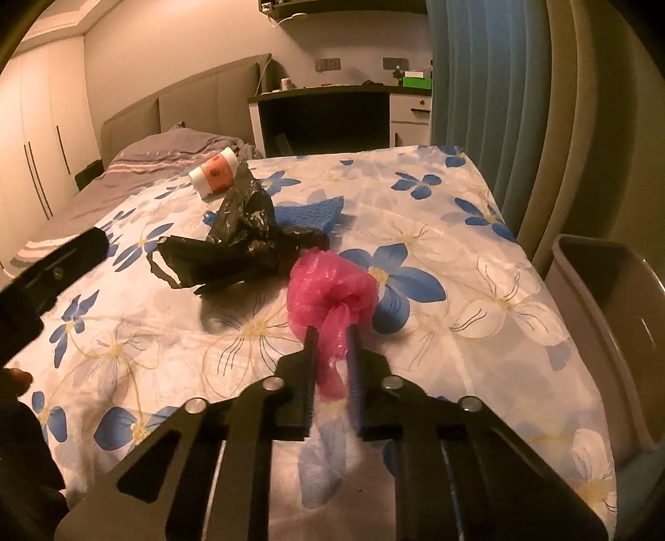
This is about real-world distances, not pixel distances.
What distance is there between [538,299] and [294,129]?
1.634 meters

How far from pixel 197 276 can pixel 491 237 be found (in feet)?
0.992

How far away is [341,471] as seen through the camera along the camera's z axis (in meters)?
0.108

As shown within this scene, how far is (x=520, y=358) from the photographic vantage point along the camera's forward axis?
0.469ft

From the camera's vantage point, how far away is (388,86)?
39.50 inches

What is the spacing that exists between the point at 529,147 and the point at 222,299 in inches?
21.80

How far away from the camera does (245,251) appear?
203 mm

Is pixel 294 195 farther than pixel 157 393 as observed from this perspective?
Yes

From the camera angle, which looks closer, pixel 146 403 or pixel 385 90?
pixel 146 403

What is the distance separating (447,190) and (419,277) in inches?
8.51

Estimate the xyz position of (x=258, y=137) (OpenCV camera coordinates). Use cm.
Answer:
(-40.1, -74.6, 125.5)

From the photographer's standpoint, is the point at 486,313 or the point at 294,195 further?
the point at 294,195

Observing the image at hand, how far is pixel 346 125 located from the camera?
4.303 ft

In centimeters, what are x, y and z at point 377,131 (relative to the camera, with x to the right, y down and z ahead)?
(25.2, -75.9, 123.0)

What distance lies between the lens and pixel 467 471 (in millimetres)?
45

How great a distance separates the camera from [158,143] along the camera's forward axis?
51.74 inches

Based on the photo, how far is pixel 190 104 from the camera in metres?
1.358
